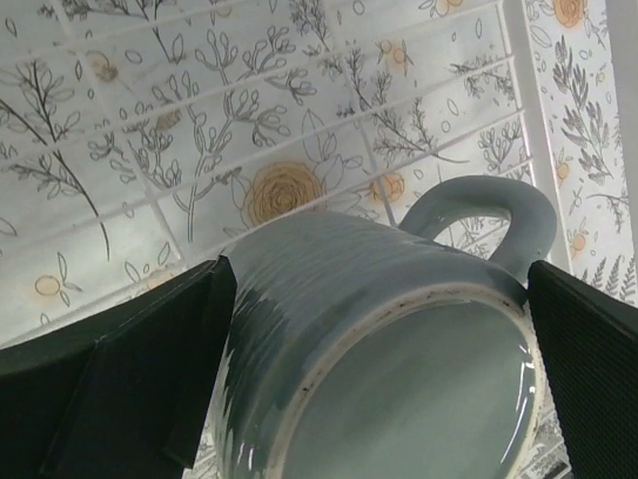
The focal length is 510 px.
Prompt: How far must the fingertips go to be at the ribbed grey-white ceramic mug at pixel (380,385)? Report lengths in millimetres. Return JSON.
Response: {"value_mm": 35}

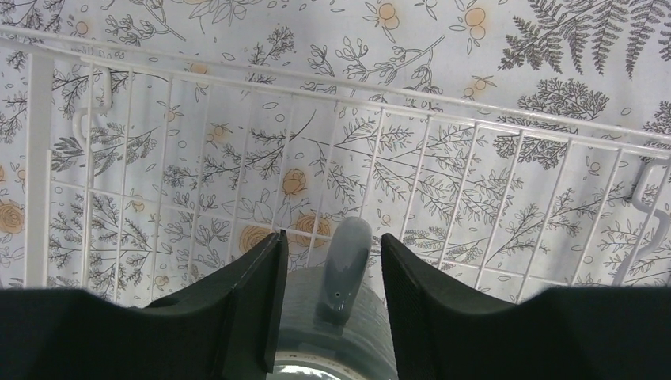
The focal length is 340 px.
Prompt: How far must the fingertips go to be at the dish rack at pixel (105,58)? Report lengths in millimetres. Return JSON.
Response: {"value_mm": 201}

